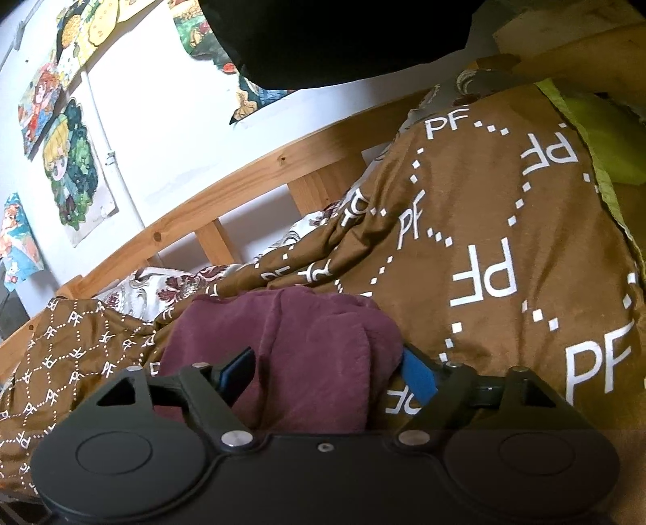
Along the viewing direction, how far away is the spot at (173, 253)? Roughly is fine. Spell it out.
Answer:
Five hundred thirty-eight millimetres
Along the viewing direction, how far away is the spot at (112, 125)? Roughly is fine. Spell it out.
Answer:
Four hundred eighty-four millimetres
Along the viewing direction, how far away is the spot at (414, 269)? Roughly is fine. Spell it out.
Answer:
One hundred sixty-five millimetres
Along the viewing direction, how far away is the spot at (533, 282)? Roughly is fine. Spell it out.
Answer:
Ninety-three millimetres
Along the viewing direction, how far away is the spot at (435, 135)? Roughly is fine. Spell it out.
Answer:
One hundred seventy-three millimetres
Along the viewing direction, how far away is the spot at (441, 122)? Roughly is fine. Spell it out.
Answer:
One hundred seventy-five millimetres
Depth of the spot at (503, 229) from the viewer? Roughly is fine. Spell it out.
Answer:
One hundred eighteen millimetres
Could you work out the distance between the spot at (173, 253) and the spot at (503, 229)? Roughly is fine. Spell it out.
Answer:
Five hundred sixty-eight millimetres
